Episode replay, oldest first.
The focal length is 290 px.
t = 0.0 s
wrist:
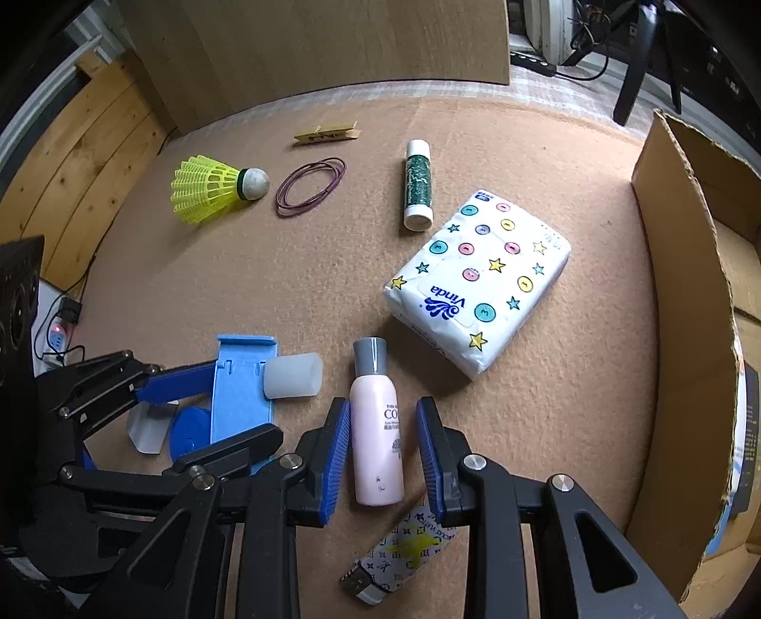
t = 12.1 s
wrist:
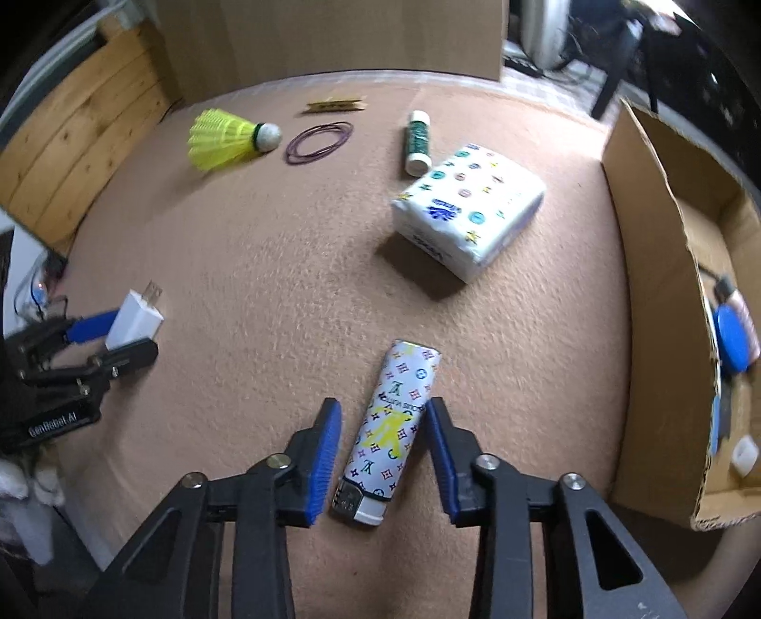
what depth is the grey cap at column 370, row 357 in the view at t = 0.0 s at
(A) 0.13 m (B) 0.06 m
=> (A) 0.13 m
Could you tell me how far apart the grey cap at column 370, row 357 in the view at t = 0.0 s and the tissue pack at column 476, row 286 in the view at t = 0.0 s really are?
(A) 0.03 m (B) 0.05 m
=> (B) 0.05 m
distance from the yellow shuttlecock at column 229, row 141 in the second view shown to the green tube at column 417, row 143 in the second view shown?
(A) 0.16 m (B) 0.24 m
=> (A) 0.16 m
